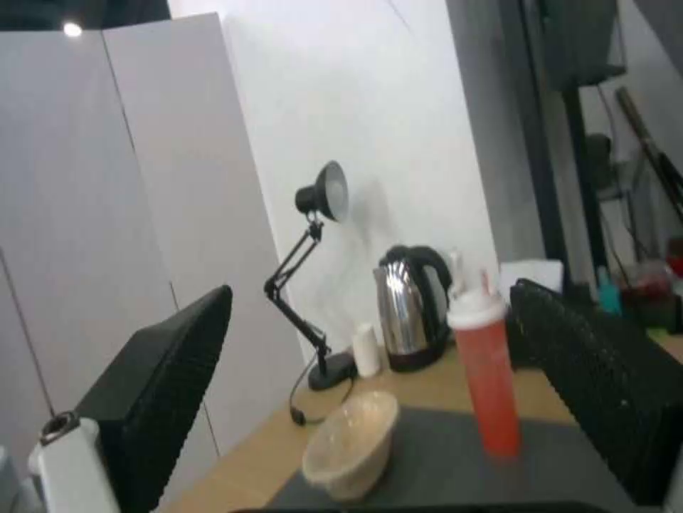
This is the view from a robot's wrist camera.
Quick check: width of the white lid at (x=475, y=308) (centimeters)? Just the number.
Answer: 5.8
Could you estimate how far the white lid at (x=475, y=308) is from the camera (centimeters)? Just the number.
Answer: 51.3
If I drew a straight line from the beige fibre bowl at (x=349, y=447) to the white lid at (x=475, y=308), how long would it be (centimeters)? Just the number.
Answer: 30.6
